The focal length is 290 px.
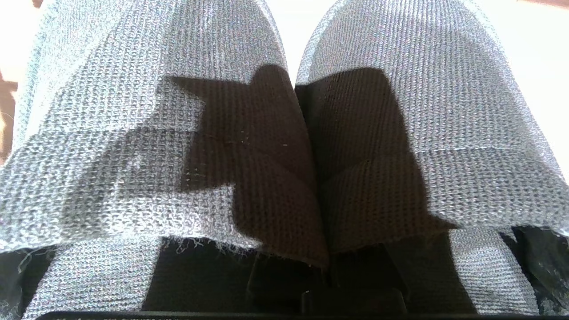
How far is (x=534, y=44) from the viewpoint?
0.376 meters

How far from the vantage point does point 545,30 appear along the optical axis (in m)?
0.370

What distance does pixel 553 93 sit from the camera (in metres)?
0.400

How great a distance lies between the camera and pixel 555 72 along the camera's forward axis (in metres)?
0.389

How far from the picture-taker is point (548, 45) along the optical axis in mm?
376

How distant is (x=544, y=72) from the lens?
1.277 ft
